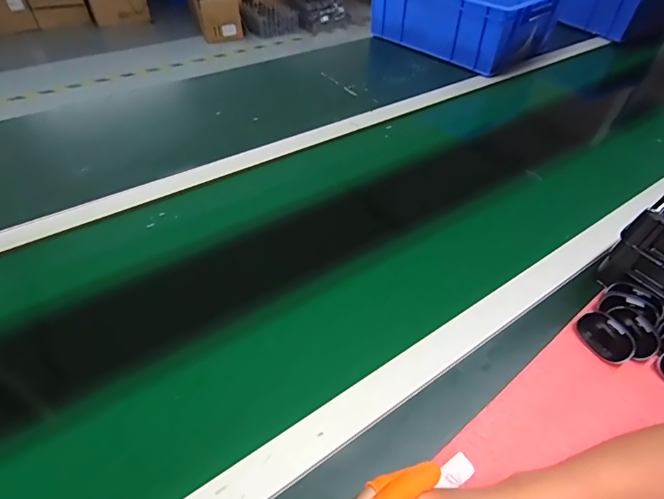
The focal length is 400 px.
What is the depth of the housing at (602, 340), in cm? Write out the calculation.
Opposite edges: (582, 315), (630, 359)
True size ≈ 7.1 cm
Size in the image = √((630 − 582)² + (359 − 315)²) = 65 px
Depth = focal length × true size / size in the image = 400 × 7.1 / 65 = 43.7 cm
